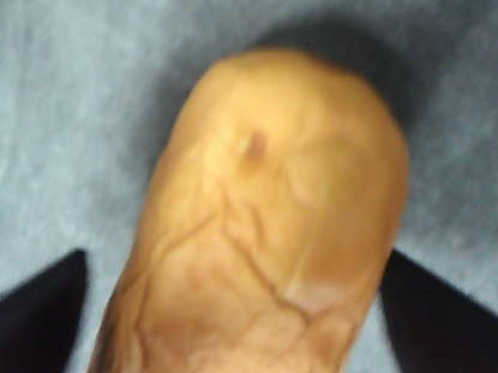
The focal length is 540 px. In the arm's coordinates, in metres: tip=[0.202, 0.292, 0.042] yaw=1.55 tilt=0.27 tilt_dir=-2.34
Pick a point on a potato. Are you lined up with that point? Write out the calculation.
Potato: pixel (257, 269)
Going straight down, the gripper lands at: (234, 264)
Gap right in the image ≈ 0.009 m
Gap up in the image ≈ 0.011 m
Image right, in the arm's axes = (cos(yaw), sin(yaw)) = (cos(1.55), sin(1.55)) = (0.021, 1.000)
Image up, in the arm's axes = (-sin(yaw), cos(yaw)) = (-1.000, 0.021)
Move = gap right × image right + gap up × image up = 0.009 × (0.021, 1.000) + 0.011 × (-1.000, 0.021) = (-0.011, 0.009) m
New position = tip + move = (0.202, 0.292) + (-0.011, 0.009) = (0.191, 0.301) m
Length of the move = √((-0.011)² + 0.009²) = 0.014 m
Lined up (within 0.02 m)? 0.014 < 0.02, so yes
